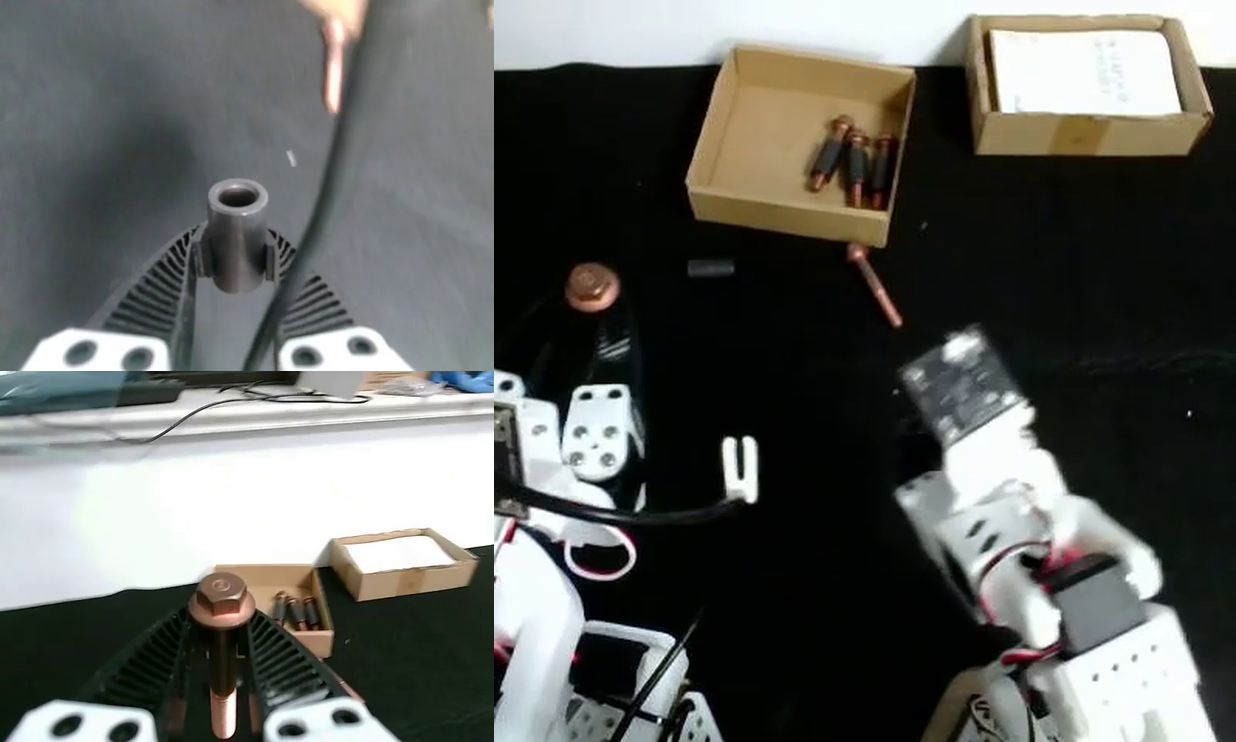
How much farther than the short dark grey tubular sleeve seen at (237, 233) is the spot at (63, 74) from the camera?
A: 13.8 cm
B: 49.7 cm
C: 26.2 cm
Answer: A
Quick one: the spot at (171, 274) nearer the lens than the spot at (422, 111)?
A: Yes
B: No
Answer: A
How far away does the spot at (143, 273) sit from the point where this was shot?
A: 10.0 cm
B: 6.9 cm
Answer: A
